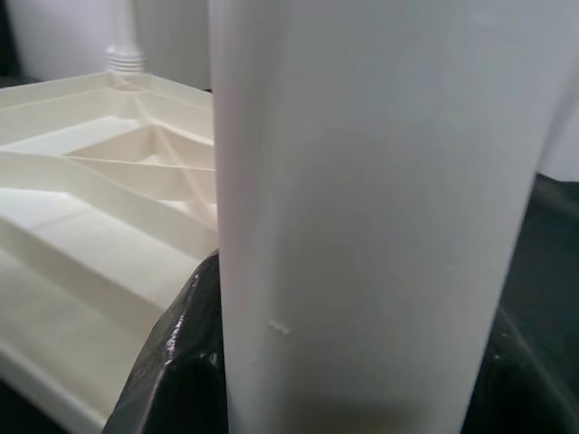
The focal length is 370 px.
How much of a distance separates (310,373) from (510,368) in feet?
0.102

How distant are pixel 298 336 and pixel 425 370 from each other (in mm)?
20

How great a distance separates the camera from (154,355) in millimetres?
57

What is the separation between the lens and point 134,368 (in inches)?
2.41

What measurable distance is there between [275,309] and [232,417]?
2.3 centimetres

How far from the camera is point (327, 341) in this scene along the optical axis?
53 mm

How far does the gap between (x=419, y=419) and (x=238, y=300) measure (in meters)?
0.034

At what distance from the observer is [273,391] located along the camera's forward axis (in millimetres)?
56

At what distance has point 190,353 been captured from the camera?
0.056 m

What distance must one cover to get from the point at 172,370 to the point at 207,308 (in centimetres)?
1.1

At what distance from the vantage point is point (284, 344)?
54mm

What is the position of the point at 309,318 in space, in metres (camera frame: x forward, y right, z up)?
(0.053, 0.003, -0.015)

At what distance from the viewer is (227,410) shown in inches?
2.42

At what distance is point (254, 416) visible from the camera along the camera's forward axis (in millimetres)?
59

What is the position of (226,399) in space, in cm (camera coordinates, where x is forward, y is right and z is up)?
(6.1, -1.1, -3.1)

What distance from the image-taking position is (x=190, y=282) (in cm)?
6.9

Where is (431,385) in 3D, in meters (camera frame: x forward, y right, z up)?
(0.055, 0.022, -0.026)
